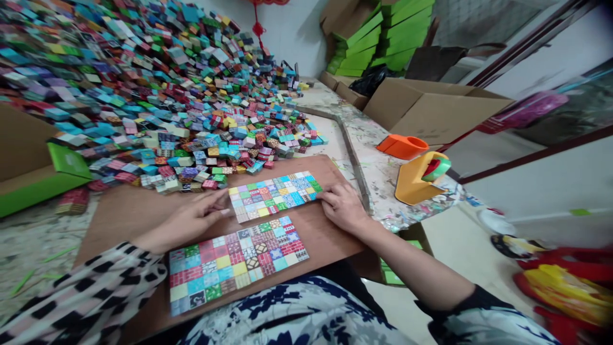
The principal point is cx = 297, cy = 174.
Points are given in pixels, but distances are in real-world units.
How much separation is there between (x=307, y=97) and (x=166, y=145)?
72.2 centimetres

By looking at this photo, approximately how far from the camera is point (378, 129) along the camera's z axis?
2.204 ft

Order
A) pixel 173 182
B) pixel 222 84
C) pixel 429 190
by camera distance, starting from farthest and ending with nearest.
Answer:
1. pixel 222 84
2. pixel 429 190
3. pixel 173 182

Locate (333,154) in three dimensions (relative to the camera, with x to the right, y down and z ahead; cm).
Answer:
(11.7, -8.5, 49.8)

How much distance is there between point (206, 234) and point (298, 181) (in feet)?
0.739

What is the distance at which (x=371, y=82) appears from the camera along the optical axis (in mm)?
724

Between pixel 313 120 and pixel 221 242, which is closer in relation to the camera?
pixel 221 242

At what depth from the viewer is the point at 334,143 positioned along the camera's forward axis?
544mm

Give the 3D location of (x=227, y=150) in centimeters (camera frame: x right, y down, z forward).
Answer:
(-15.4, -6.8, 33.4)

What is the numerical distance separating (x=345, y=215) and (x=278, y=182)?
0.175 m

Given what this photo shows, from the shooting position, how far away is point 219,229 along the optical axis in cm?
27.3

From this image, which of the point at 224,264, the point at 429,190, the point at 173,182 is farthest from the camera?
the point at 429,190

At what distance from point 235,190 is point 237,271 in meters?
0.185

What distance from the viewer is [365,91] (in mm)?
779

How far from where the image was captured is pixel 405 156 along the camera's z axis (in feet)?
1.745

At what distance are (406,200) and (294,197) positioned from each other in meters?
0.303

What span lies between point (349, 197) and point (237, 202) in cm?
22.5

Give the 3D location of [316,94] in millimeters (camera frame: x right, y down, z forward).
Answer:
(104, -575, 825)

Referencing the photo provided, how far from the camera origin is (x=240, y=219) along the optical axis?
11.50 inches

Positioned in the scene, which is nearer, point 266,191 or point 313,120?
point 266,191

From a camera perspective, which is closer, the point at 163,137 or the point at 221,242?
the point at 221,242

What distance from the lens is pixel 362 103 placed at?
31.38 inches

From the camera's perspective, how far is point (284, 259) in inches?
10.18
